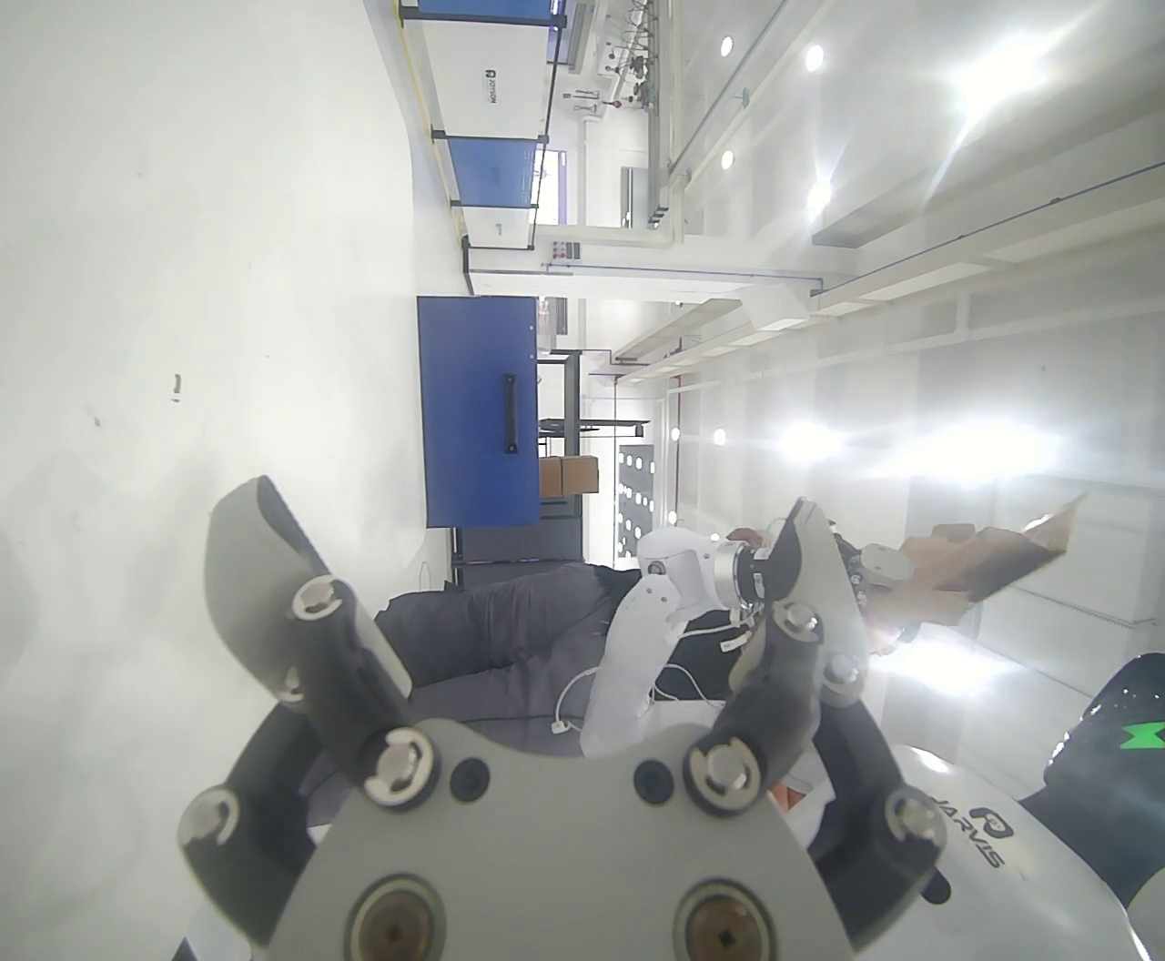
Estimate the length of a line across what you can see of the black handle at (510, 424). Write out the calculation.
True size ~ 13.7 cm
Edges: (509, 373), (512, 453)
Size in pixels = sqrt((512 - 509)**2 + (453 - 373)**2) = 80 px
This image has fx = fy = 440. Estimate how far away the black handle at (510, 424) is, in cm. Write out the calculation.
Distance = focal length * true size / size in pixels = 440 * 13.7 / 80 = 75.3 cm
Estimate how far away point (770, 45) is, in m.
4.171
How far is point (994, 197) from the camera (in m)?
3.718
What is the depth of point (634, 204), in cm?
627.9
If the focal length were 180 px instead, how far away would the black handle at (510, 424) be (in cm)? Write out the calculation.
Distance = focal length * true size / size in pixels = 180 * 13.7 / 80 = 30.8 cm
